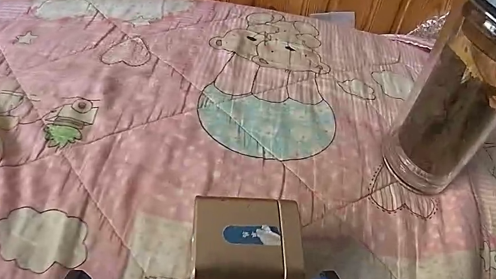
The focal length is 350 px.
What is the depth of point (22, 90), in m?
0.28
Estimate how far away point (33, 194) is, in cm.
21.6
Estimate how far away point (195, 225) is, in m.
0.16
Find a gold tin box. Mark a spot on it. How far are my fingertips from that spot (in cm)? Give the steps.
Where the fingertips would meet: pixel (204, 278), depth ~ 12.9 cm
Gold tin box: pixel (244, 251), depth ~ 15.4 cm
Forward = object depth - fingertip depth = 15.4 - 12.9 = 2.5 cm
Right of the fingertips ~ 1.8 cm
Down from the fingertips ~ -0.6 cm
Straight-line distance = sqrt(forward**2 + right**2 + down**2) = sqrt(2.5**2 + 1.8**2 + (-0.6)**2) = 3.1 cm
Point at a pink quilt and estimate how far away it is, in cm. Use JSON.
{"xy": [99, 115], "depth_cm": 25.9}
